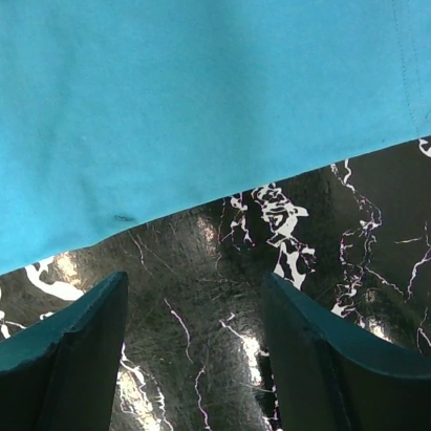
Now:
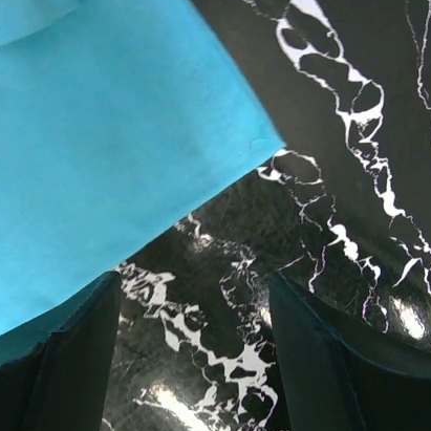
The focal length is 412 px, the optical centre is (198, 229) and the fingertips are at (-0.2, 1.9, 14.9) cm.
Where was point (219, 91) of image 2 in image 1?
[424, 56]
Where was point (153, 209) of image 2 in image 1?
[322, 143]
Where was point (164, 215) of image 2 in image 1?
[328, 152]
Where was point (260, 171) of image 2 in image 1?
[421, 143]
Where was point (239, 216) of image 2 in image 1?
[385, 179]
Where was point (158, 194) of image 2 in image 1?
[332, 131]
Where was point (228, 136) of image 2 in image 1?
[412, 100]
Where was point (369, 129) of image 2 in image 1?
out of view
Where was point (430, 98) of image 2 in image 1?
out of view
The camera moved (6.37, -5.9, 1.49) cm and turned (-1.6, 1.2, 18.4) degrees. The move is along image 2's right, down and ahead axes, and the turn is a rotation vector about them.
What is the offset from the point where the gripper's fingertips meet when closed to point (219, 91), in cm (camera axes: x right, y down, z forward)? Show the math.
Match in image 1: (424, 56)
Lens distortion: small
With the camera's turn undone = (424, 56) rotated by (1.6, -1.2, -18.4) degrees = (348, -18)
Shift in x = 348 - 219 = 129 px
Pixels from centre = 348 - 198 = 150 px
Depth = (focal length × move right - pixels from centre × move ahead) / shift = (412 × 6.37 - 150 × 1.49) / 129 = (2624.44 - 223.5) / 129 = 2400.94 / 129 = 18.6 cm
Right of the camera = (x - centre x) × depth / focal length = (219 - 198) × 18.6 / 412 = 0.9 cm
Down from the camera = (y - centre y) × depth / focal length = (91 - 229) × 18.6 / 412 = -6.2 cm
Offset = (right, down, depth) - fingertips = (0.9, -6.2, 18.6) - (-0.2, 1.9, 14.9) = (1.1, -8.1, 3.7) cm
If I closed now, would that point be between the fingertips? no
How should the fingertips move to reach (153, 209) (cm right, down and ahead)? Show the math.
Match in image 1: (322, 143)
Lens distortion: small
With the camera's turn undone = (322, 143) rotated by (1.6, -1.2, -18.4) degrees = (278, 98)
Shift in x = 278 - 153 = 125 px
Pixels from centre = 278 - 198 = 80 px
Depth = (focal length × move right - pixels from centre × move ahead) / shift = (412 × 6.37 - 80 × 1.49) / 125 = (2624.44 - 119.2) / 125 = 2505.24 / 125 = 20.0 cm
Right of the camera = (x - centre x) × depth / focal length = (153 - 198) × 20.0 / 412 = -2.2 cm
Down from the camera = (y - centre y) × depth / focal length = (209 - 229) × 20.0 / 412 = -1.0 cm
Offset = (right, down, depth) - fingertips = (-2.2, -1.0, 20.0) - (-0.2, 1.9, 14.9) = (-2.0, -2.9, 5.1) cm
If I closed now, would that point be between the fingertips? no
